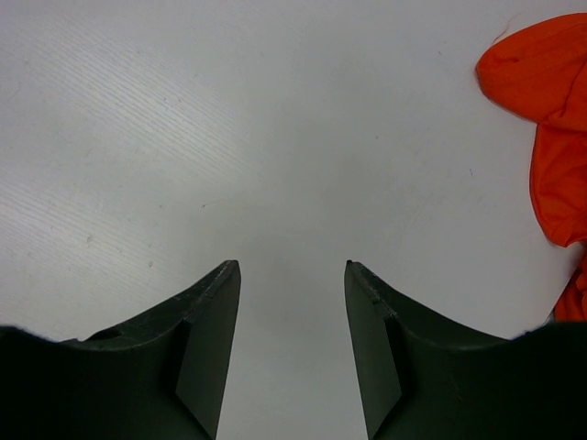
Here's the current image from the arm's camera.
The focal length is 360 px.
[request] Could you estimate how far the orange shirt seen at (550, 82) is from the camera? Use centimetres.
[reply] 36.2 centimetres
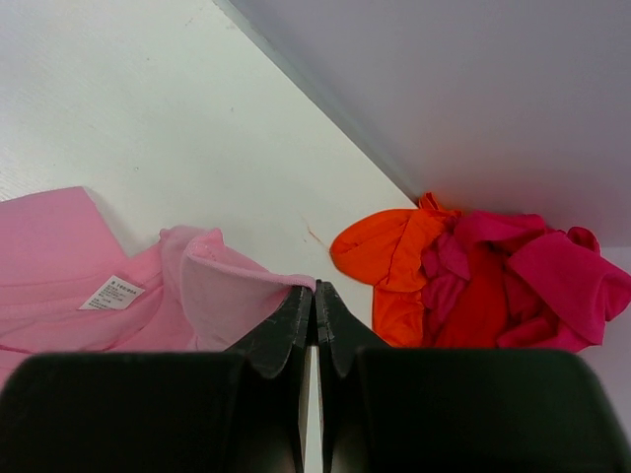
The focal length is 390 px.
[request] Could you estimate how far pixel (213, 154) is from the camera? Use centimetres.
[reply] 43.2 centimetres
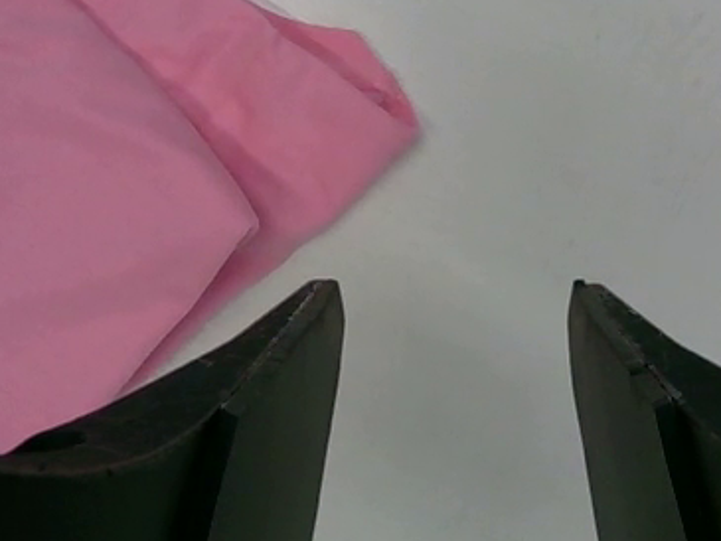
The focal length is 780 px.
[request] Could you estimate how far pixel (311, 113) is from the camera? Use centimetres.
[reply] 33.5 centimetres
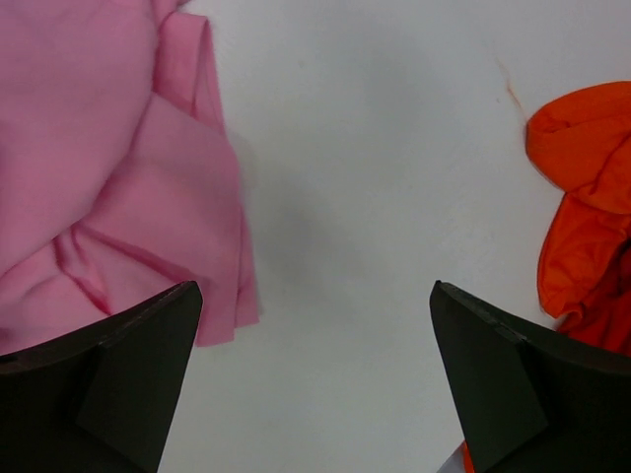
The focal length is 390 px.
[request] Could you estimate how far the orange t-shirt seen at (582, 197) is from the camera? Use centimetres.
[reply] 36.9 centimetres
